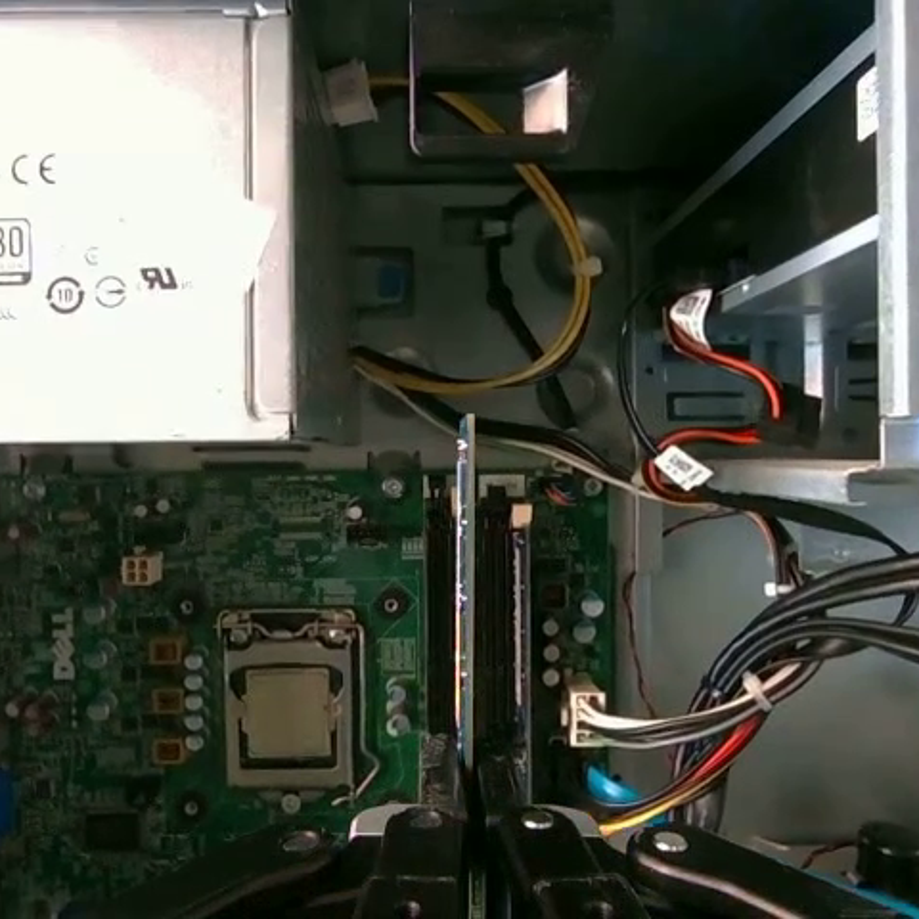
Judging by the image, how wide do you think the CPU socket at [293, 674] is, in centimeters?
Around 4.9 centimeters
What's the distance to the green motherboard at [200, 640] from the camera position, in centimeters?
Around 28.0 centimeters
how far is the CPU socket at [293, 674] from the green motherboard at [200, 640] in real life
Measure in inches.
Around 1.5 inches
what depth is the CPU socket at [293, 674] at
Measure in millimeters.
Around 276 millimeters
